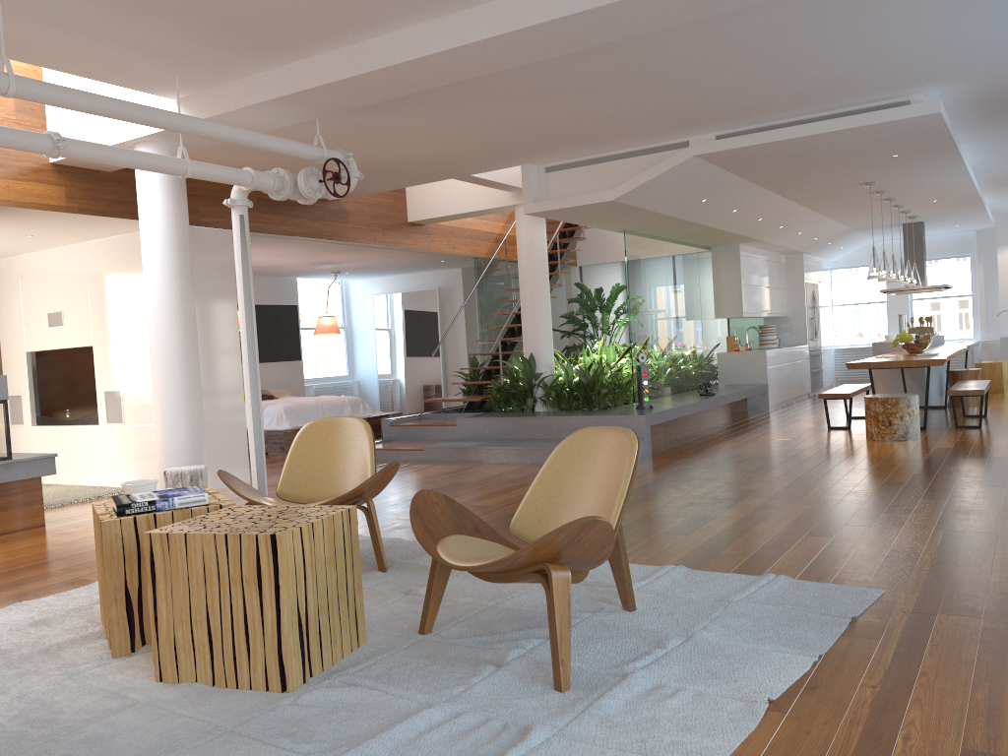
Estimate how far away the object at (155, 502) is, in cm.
349.4
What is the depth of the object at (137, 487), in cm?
368.7
